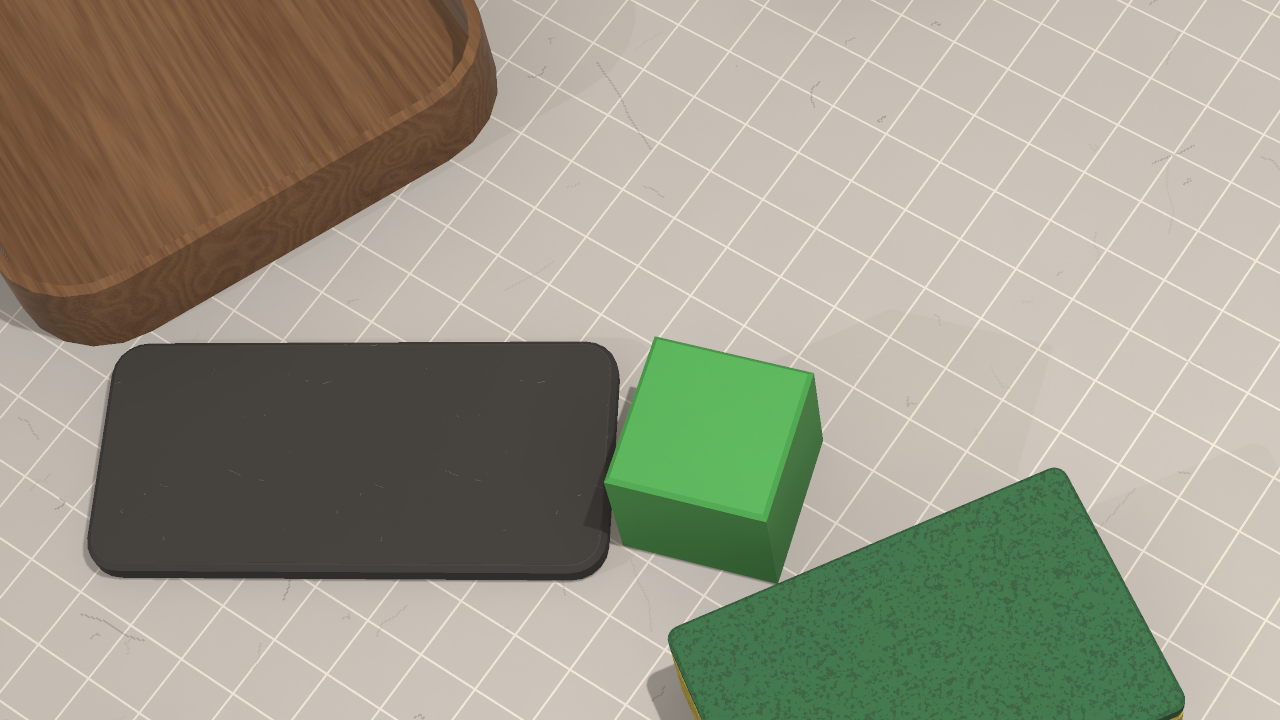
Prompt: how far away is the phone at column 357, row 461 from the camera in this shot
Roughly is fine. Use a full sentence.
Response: Judging by eye, the phone at column 357, row 461 is 797 millimetres from the camera.

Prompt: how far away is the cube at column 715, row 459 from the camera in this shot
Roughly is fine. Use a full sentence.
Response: Judging by eye, the cube at column 715, row 459 is 745 millimetres from the camera.

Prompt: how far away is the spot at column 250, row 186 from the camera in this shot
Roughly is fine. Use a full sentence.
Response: Judging by eye, the spot at column 250, row 186 is 848 millimetres from the camera.

